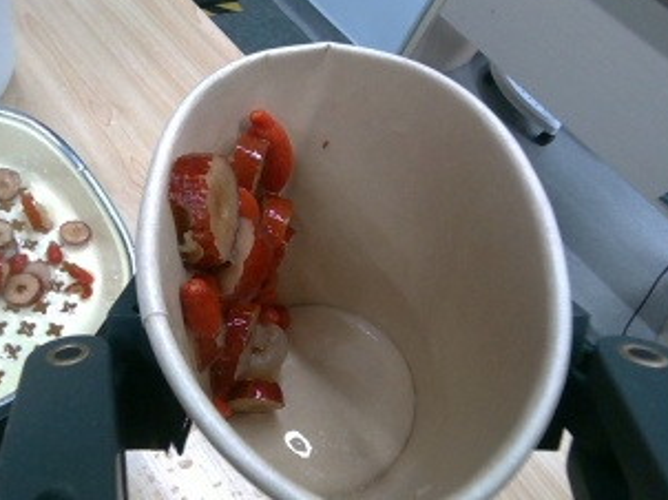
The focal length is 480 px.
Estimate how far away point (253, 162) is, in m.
0.10
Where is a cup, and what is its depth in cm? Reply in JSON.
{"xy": [390, 257], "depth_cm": 14.3}
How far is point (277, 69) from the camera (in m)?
0.10
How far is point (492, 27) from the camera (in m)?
1.32
